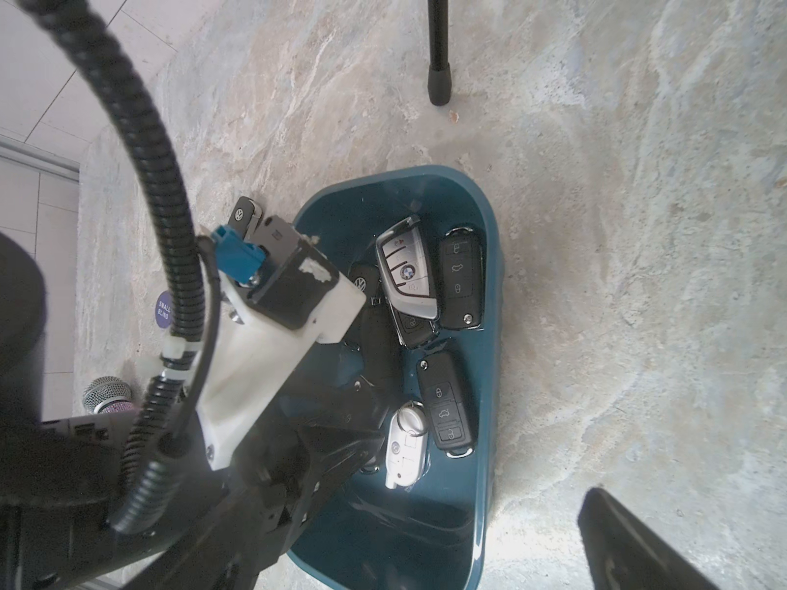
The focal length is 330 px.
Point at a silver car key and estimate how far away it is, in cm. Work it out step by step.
Pixel: (400, 247)
Edges: (396, 224), (415, 316)
Apparent size = √((415 − 396)² + (316 − 224)²) = 94 px
True size ≈ 7.1 cm
Depth = focal length × true size / apparent size = 330 × 7.1 / 94 = 24.9 cm
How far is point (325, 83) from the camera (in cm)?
34.4
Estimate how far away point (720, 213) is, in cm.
18.3
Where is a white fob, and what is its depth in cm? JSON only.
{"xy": [407, 439], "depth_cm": 25.0}
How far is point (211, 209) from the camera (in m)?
0.43
